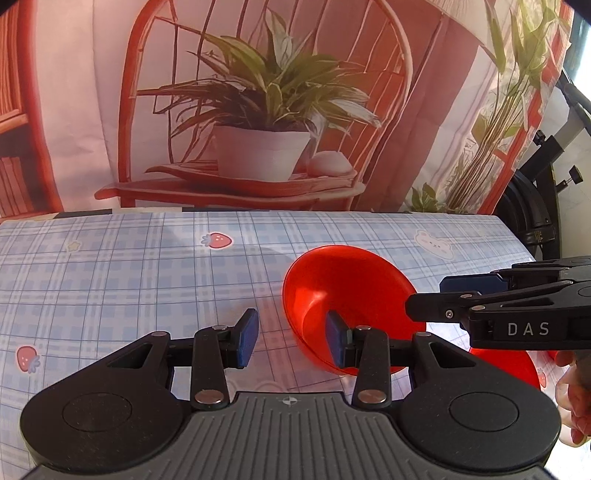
camera-to-red bowl at pixel (351, 295) distance (meters): 0.24
more remote of the printed backdrop at pixel (259, 111) and the spot at pixel (191, 24): printed backdrop at pixel (259, 111)
camera depth of the spot at pixel (132, 186) (meters): 0.37
deeper of the spot at pixel (265, 264) and the spot at pixel (365, 257): spot at pixel (265, 264)
the spot at pixel (110, 169) depth (from camera) (meters): 0.33
